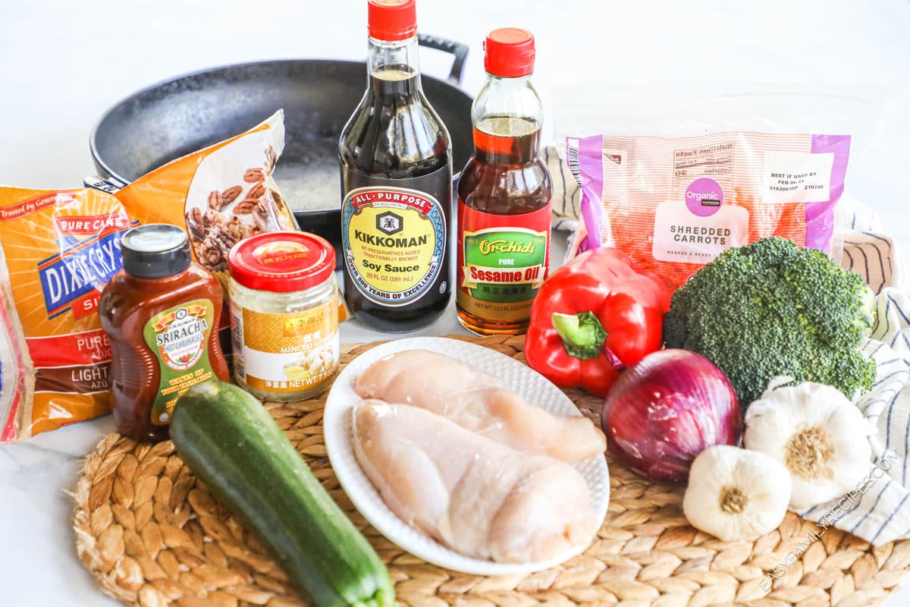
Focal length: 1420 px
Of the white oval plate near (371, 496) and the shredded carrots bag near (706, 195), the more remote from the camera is the shredded carrots bag.
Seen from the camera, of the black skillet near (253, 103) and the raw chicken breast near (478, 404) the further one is the black skillet.
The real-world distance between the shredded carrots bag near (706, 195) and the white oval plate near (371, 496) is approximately 0.345 meters.
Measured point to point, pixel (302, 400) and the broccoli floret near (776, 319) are 0.311 meters apart.
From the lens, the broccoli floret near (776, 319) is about 0.903 meters away.
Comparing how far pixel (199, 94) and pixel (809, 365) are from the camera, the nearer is pixel (809, 365).
